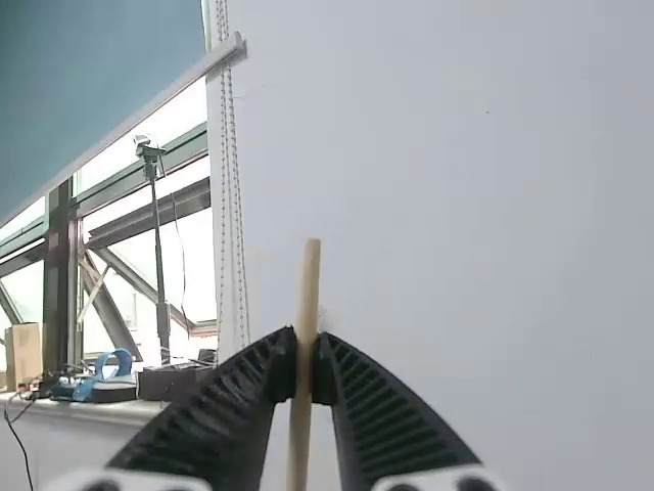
distance camera point [32, 37]
A rough figure will do.
~126 cm

For my depth test, please say which of point [194, 172] and point [408, 148] is the farther object.
point [194, 172]

Depth difference? point [420, 327] vs. point [561, 395]. A rough figure will do.
~8 cm

Estimate the distance from the camera to point [25, 125]. A rough figure will do.
~127 cm

How far back from the lens is point [91, 221]? A rough figure will do.
~121 cm

Estimate how far point [25, 125] lies from point [408, 148] in the physical scene. A rough figure will do.
~121 cm

Taking depth into account, what's the distance between point [420, 327] and point [561, 395]? A rough figure will do.
~13 cm

